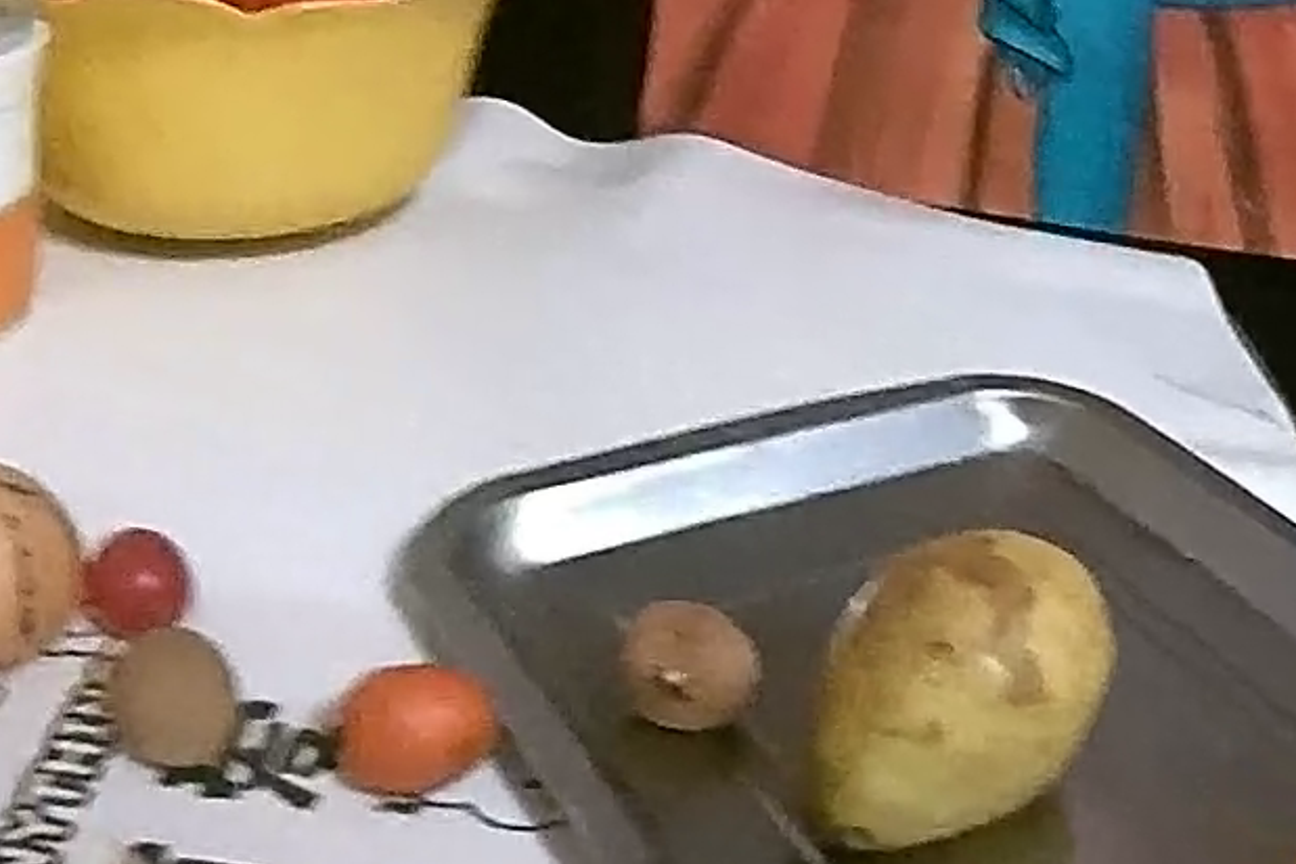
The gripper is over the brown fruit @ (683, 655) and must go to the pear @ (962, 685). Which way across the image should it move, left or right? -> Right
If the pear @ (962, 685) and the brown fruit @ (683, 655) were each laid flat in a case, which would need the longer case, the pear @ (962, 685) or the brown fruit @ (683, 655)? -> The pear
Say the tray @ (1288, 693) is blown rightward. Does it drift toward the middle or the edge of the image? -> The edge
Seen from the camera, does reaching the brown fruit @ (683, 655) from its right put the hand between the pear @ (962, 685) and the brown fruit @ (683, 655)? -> Yes
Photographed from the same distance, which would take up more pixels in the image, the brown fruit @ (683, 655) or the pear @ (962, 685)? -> The pear
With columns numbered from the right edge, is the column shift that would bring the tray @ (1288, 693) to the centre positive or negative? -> Positive
